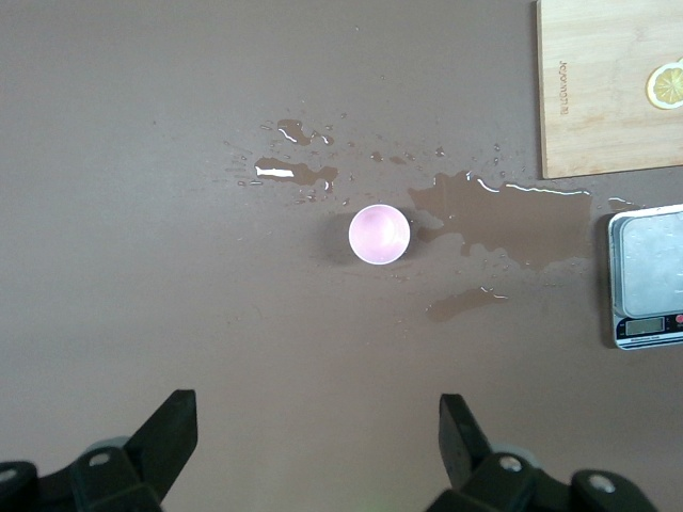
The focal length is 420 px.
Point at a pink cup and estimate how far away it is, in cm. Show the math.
Location: (378, 229)
Edge pixels: (349, 234), (409, 234)
Apparent size = 409 - 349 = 60 px
Real size: about 7.6 cm
Depth = focal length * real size / apparent size = 420 * 7.6 / 60 = 53.2 cm
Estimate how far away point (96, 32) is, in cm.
57.4
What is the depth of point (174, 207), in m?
0.608
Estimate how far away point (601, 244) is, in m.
0.602
